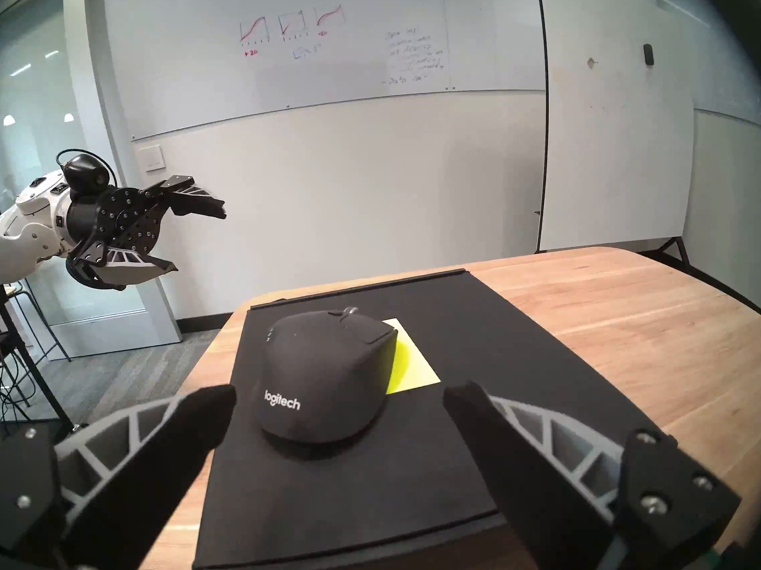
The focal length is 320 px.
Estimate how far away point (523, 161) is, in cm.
179.1
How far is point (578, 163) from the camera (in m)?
1.541
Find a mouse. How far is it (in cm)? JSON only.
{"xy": [324, 381], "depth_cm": 14.5}
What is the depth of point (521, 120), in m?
1.691
